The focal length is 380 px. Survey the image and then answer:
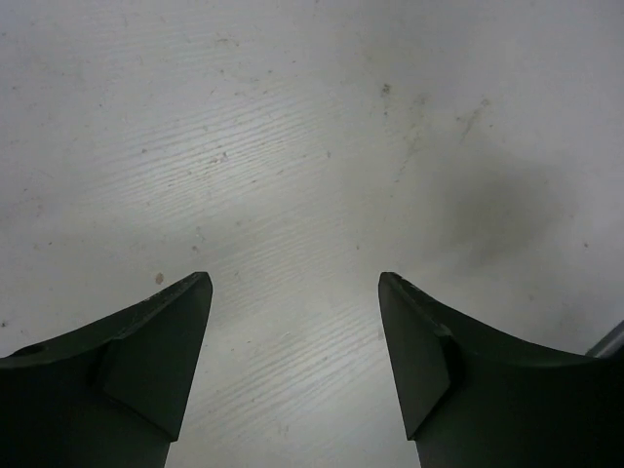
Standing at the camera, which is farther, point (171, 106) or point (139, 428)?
point (171, 106)

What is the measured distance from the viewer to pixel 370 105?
0.265m

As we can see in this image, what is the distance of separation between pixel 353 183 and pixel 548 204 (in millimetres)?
198

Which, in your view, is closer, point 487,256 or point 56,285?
point 56,285

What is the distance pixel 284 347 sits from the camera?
0.226 m

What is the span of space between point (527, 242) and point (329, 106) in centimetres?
20.5

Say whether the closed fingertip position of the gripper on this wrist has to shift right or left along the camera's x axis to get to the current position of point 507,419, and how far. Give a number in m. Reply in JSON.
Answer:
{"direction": "right", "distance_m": 0.036}

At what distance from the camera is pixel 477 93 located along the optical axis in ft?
1.011

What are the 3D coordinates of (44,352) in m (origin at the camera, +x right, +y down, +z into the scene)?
(-0.051, 0.022, 0.074)

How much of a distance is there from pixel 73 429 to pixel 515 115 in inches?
14.47

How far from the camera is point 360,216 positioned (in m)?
0.254

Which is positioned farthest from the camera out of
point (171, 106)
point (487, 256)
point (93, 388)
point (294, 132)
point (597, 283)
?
point (597, 283)

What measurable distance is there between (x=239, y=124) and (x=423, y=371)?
0.587 feet

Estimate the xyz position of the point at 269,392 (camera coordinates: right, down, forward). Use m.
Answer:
(-0.020, 0.089, 0.220)

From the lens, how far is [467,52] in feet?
1.008

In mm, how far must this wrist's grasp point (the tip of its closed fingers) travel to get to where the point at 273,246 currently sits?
81

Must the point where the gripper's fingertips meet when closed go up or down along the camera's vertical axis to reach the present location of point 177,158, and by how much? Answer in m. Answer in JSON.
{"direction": "up", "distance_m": 0.061}

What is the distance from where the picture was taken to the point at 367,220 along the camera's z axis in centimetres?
25.6

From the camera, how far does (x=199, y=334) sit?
0.452 feet

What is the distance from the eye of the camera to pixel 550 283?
0.324 m

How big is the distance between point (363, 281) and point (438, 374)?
0.544 feet

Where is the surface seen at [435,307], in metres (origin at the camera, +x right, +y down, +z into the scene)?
(0.035, 0.018, 0.102)

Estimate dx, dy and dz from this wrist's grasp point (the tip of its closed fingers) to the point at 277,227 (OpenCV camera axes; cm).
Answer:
(-1.2, -2.4, 8.1)

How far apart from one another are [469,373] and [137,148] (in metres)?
0.193

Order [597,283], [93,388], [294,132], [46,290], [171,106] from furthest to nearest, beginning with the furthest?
[597,283] > [294,132] > [171,106] > [46,290] > [93,388]

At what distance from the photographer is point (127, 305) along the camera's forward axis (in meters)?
0.194

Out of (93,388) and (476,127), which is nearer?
(93,388)
